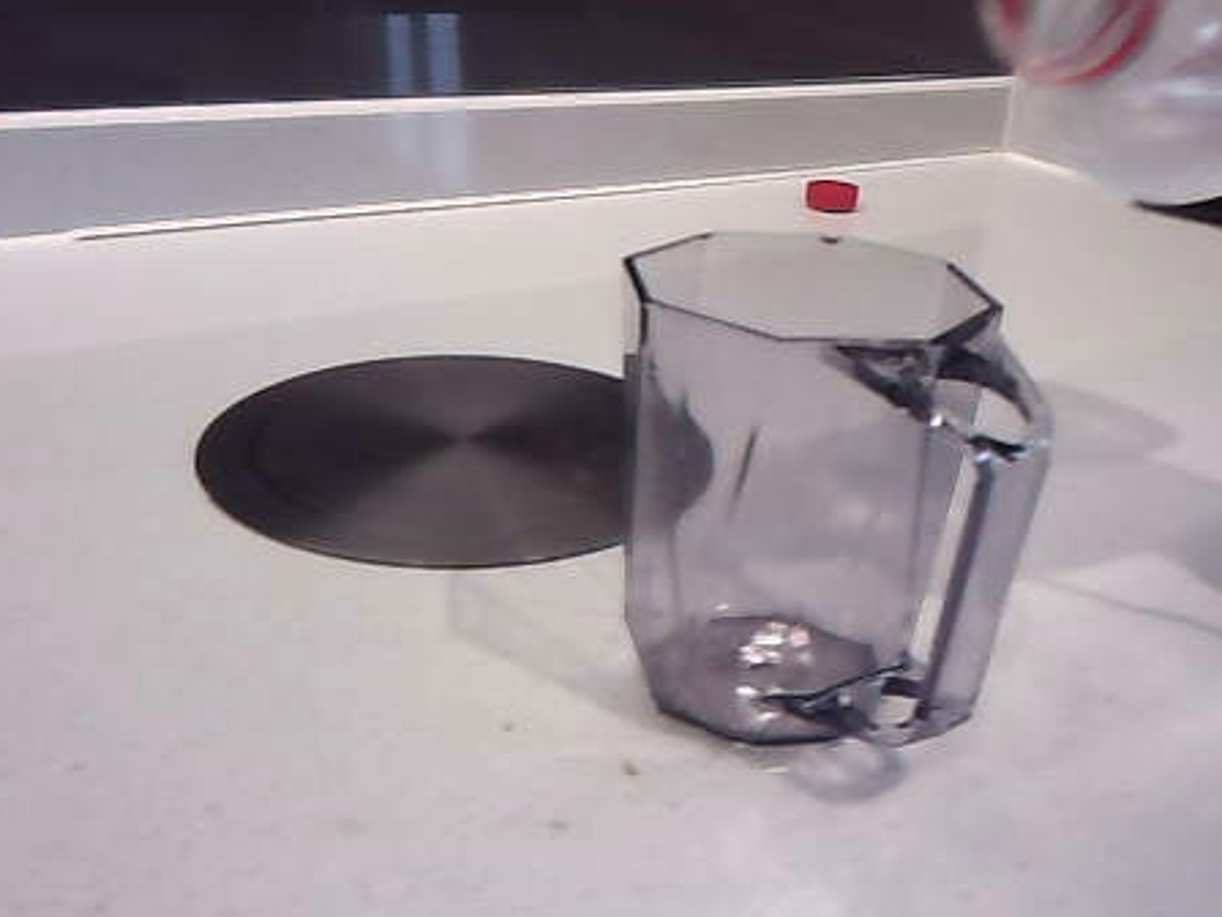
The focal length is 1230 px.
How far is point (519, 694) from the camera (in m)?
0.300
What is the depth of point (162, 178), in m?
0.611
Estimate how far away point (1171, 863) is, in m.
0.267
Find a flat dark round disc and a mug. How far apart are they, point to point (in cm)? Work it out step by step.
Flat dark round disc: at (421, 454), depth ≈ 41.0 cm
Mug: at (827, 481), depth ≈ 25.1 cm
Gap in the image plane ≈ 12.4 cm
Depth gap = 41.0 - 25.1 = 15.9 cm
Straight-line distance = √(gap in the image plane² + depth gap²) = √(12.4² + 15.9²) = 20.2 cm
